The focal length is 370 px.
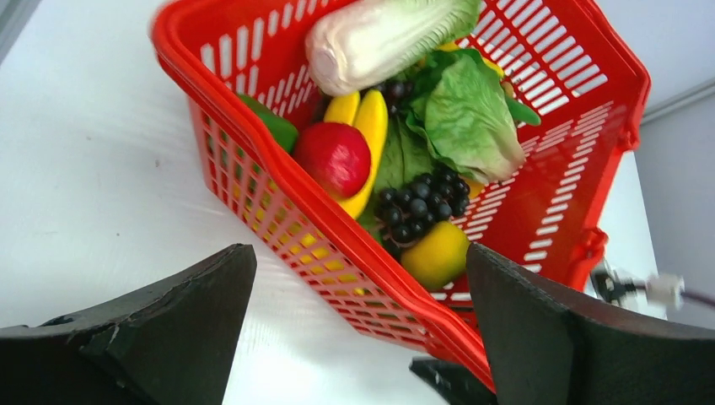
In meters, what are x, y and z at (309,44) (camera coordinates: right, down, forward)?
(-0.041, -0.126, 0.283)

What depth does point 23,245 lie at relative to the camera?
32.9cm

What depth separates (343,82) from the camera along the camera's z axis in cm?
28.0

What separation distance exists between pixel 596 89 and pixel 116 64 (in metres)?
0.534

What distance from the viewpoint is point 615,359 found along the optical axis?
6.1 centimetres

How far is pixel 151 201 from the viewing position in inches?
15.17

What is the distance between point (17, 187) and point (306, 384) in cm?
34.2

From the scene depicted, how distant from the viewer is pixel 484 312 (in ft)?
0.412

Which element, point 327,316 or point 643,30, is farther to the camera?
point 643,30

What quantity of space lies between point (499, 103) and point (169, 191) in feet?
1.191

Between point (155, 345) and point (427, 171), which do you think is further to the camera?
point (427, 171)

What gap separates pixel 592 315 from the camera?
7.6cm

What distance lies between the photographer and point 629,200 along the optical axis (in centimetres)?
78.9

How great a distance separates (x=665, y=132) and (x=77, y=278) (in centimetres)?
112.2

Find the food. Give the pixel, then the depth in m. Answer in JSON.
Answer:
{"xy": [455, 110], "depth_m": 0.356}

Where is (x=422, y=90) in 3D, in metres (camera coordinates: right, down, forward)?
(0.058, -0.112, 0.356)

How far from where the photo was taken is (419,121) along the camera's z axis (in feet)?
1.188

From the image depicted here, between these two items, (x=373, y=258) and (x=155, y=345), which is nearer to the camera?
(x=155, y=345)
